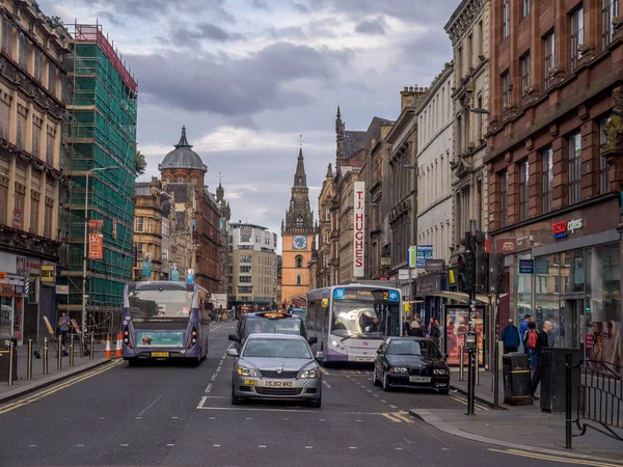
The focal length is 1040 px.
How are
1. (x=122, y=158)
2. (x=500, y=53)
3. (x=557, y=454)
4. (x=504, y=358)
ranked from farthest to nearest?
(x=122, y=158), (x=500, y=53), (x=504, y=358), (x=557, y=454)

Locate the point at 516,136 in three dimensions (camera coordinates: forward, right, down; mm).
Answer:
(36094, 7090, -3356)

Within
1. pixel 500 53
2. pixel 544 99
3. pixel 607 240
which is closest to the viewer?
pixel 607 240

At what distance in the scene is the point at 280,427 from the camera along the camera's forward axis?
17.0 m

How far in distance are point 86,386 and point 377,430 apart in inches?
414

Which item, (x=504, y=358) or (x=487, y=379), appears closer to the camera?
(x=504, y=358)

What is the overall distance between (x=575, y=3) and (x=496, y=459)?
2018cm

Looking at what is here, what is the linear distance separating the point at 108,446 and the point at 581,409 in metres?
7.66

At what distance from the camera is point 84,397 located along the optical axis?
2181cm

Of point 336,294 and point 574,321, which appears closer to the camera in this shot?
point 574,321

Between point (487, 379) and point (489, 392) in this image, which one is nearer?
point (489, 392)

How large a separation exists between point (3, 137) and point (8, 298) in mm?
7528

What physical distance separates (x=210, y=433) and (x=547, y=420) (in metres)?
6.72

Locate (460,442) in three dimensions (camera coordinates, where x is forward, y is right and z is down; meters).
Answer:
(15.72, 2.24, 3.15)

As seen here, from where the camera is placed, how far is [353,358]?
119ft

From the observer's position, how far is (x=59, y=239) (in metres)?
59.8

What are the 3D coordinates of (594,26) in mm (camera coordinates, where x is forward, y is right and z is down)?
(28766, 7796, -5708)

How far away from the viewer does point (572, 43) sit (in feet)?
103

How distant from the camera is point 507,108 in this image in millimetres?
37969

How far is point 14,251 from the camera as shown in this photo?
48.5m

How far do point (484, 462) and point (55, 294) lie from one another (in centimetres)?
4753

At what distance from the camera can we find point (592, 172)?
28.5 metres

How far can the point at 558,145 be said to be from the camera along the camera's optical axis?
31.7 metres
